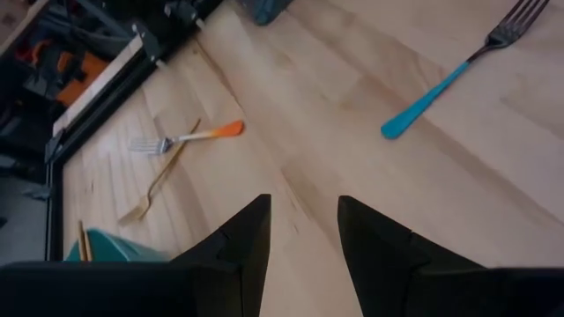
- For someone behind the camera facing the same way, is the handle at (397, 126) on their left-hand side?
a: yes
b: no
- b
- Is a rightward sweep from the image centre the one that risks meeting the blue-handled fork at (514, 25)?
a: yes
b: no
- a
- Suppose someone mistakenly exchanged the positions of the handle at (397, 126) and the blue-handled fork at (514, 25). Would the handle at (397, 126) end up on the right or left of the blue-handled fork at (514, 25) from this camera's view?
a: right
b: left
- a
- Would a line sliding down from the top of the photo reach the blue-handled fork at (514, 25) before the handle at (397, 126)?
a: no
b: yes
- b
